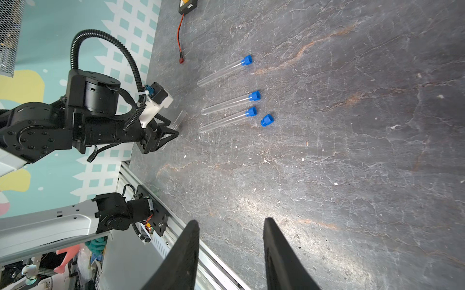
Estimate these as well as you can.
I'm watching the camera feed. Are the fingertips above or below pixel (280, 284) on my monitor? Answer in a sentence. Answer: The fingertips appear above pixel (280, 284) in the photo.
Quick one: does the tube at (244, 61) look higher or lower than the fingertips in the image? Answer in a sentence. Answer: In the image, the tube at (244, 61) appears higher than the fingertips.
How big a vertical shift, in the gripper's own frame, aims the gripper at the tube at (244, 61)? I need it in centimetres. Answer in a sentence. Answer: In the eye-in-hand camera, the up/down gap between the gripper's aim and the tube at (244, 61) is 7.4 cm up.
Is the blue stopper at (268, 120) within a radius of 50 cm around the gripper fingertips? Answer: yes
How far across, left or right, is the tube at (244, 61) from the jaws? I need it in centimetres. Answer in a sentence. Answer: The lateral move that lines the hand up with the tube at (244, 61) is 2.9 cm to the right.
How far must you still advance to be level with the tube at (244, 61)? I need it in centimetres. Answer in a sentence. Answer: In the gripper's forward direction, the gap from the tips to the tube at (244, 61) measures 30.9 cm.
